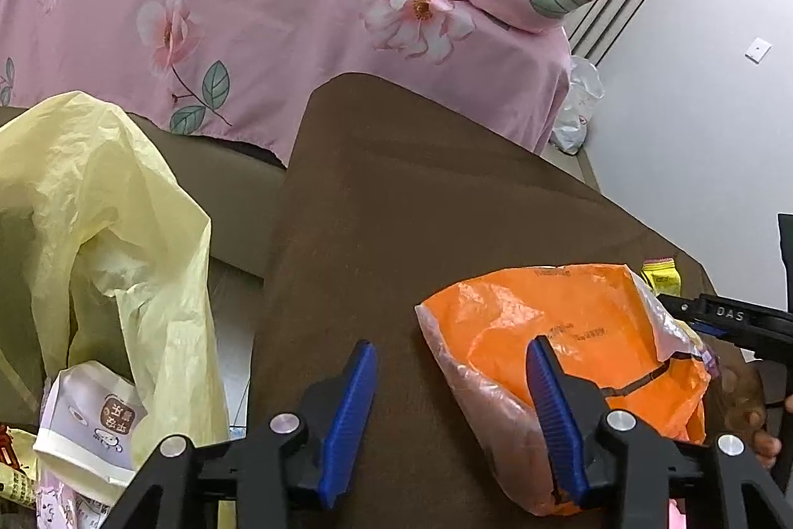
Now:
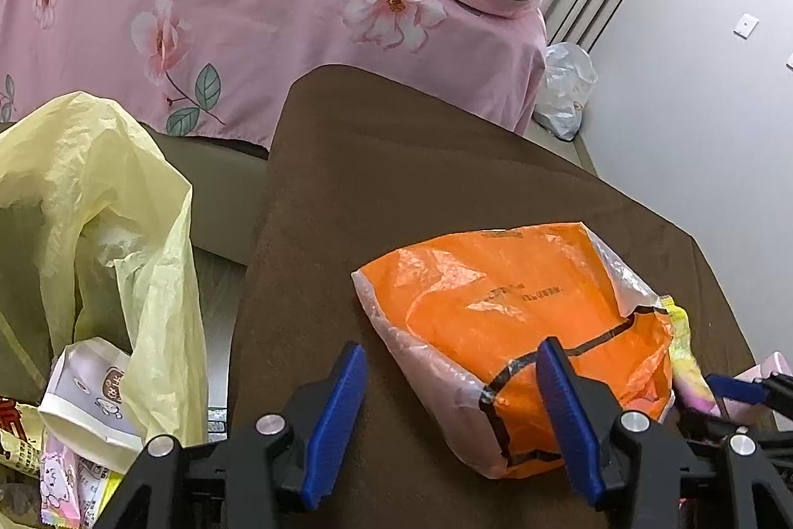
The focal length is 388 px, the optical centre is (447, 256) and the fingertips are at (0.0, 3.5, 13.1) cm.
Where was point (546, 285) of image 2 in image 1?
[593, 326]
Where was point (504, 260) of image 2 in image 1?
[554, 299]
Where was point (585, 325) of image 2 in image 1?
[627, 366]
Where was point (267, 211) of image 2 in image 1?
[287, 235]
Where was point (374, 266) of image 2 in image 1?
[436, 300]
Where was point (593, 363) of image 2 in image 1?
[636, 403]
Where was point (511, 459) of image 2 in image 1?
[559, 497]
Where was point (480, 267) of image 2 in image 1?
[536, 304]
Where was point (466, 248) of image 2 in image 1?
[521, 284]
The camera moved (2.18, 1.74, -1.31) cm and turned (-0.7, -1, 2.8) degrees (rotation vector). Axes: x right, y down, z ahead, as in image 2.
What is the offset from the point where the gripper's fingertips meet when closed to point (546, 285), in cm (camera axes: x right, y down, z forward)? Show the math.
Match in image 1: (593, 326)
Lens distortion: too large to triangulate
Depth ≈ 18.3 cm
Right of the camera = (x - centre x) · depth / focal length = (546 - 447) · 18.3 / 388 = 4.7 cm
Down from the camera = (y - centre y) · depth / focal length = (285 - 256) · 18.3 / 388 = 1.4 cm
Offset = (right, down, depth) - fingertips = (4.7, 1.4, 18.3) - (0.0, 3.5, 13.1) = (4.7, -2.1, 5.2) cm
Between the fingers? no
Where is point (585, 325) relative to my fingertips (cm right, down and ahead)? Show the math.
Match in image 1: (627, 366)
Lens distortion: too large to triangulate
Depth ≈ 17.3 cm
Right of the camera ≈ 6.5 cm
Down from the camera ≈ 3.2 cm
Offset = (right, down, depth) - fingertips = (6.5, 3.2, 17.3) - (0.0, 3.5, 13.1) = (6.5, -0.3, 4.2) cm
Between the fingers? no
